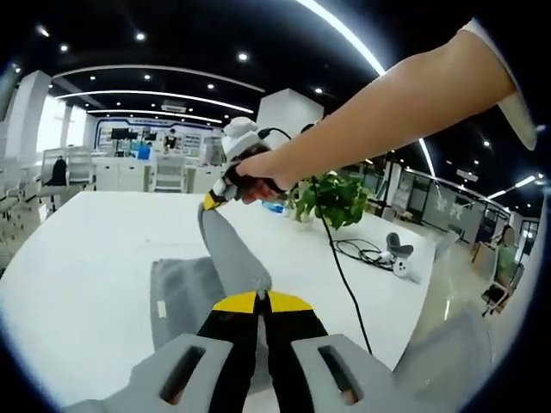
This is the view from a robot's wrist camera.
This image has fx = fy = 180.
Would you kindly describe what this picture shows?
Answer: A fisheye view of an office shows a grey cloth being lifted from a white table by a hand-held gripper, with a person's arm reaching in and a leafy green plant behind.
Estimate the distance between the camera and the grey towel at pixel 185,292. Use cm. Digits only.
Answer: 31.0
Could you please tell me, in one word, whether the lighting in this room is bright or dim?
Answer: Bright
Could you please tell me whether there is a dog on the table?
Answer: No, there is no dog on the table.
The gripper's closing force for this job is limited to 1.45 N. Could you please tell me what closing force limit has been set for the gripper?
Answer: 1.45 N
